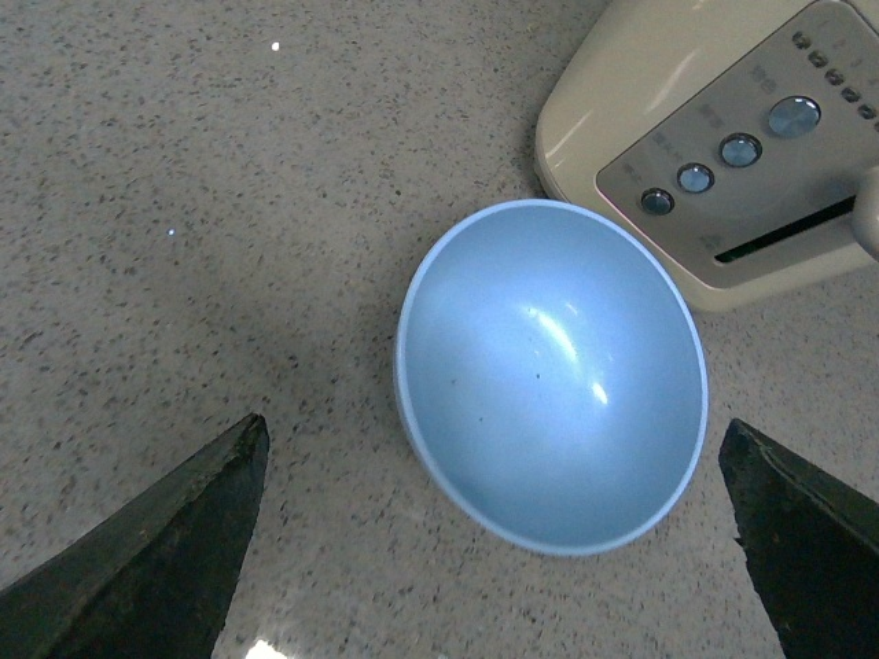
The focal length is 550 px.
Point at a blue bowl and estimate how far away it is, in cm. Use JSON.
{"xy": [554, 374], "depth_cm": 26.3}
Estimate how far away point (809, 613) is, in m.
0.08
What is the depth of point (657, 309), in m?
0.24
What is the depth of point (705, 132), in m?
0.20
